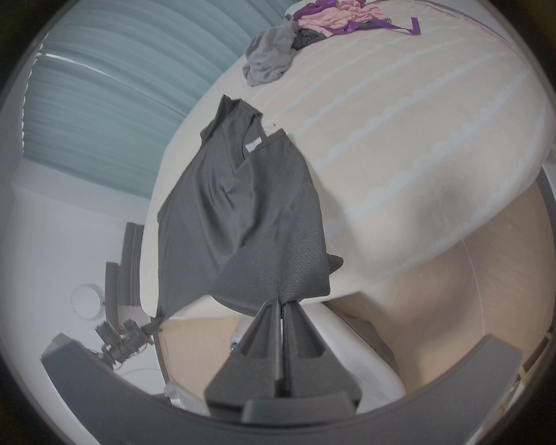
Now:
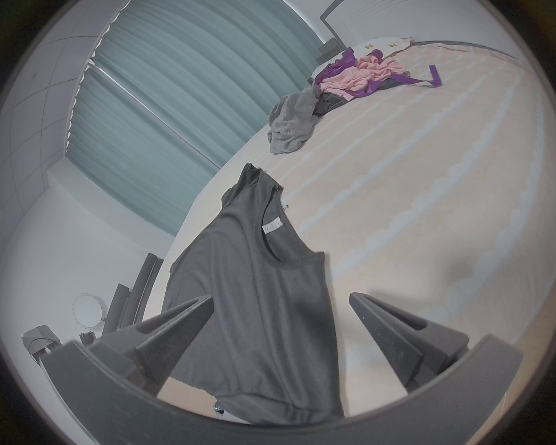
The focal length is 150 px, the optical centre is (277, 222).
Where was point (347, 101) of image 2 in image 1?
[326, 37]
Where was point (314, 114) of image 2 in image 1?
[293, 47]
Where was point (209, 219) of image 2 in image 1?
[189, 161]
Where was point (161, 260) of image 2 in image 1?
[141, 226]
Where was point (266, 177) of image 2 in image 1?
[246, 106]
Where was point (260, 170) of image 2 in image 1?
[239, 100]
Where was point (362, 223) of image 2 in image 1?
[344, 126]
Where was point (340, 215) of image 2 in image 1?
[324, 123]
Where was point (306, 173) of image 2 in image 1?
[289, 96]
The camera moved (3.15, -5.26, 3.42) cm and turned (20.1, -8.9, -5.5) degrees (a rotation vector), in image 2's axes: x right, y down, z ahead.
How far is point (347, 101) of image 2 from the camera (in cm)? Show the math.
In image 1: (326, 37)
Lens distortion: too large to triangulate
Depth ≈ 32.6 cm
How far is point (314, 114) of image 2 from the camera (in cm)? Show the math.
In image 1: (293, 47)
Lens distortion: too large to triangulate
Depth ≈ 37.9 cm
